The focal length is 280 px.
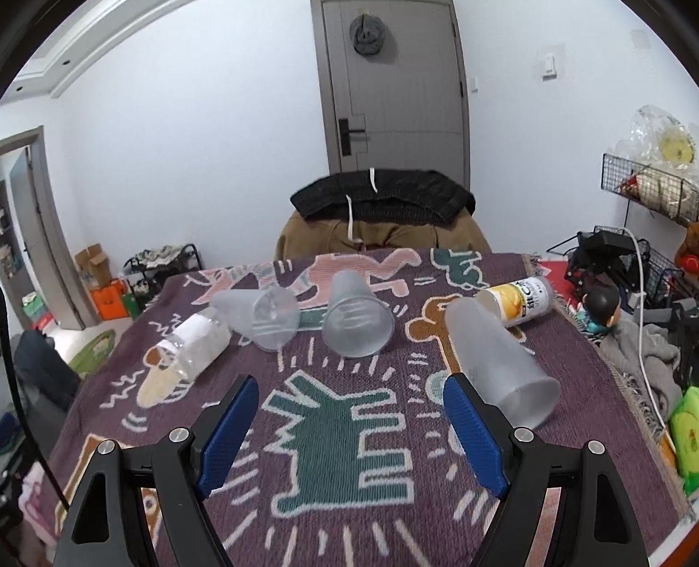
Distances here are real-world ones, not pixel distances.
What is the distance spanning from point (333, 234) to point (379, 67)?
4.316ft

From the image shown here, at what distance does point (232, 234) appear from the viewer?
1820 millimetres

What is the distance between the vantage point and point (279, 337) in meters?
0.38

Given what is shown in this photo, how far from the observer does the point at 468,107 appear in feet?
4.61

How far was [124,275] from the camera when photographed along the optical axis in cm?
161.7

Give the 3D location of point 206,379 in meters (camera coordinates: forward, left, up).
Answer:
(0.334, 0.197, -0.129)

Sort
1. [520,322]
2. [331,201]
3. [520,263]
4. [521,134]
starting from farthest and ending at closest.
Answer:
[521,134] > [331,201] > [520,263] > [520,322]

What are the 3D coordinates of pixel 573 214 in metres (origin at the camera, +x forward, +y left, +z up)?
(0.746, -0.792, 0.263)

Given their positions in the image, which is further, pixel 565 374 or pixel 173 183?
pixel 173 183

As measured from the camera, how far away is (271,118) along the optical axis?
1.46 m

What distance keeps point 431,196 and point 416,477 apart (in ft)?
2.03

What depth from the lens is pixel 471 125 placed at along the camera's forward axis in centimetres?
144.3

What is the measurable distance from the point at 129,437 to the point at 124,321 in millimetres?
2410

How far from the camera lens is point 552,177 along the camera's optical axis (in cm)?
82.8

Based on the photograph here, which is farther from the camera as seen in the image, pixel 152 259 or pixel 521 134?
pixel 152 259

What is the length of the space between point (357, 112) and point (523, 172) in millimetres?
991

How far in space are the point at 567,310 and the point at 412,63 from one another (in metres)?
1.67

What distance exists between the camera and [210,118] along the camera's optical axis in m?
1.42

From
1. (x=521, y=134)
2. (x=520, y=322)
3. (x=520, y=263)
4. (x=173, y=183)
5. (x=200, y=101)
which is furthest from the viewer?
(x=173, y=183)

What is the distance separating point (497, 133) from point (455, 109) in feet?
1.36

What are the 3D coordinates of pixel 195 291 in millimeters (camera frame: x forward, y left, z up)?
(538, 327, -14)

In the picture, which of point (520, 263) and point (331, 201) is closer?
point (520, 263)

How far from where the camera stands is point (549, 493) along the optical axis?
5.90 inches
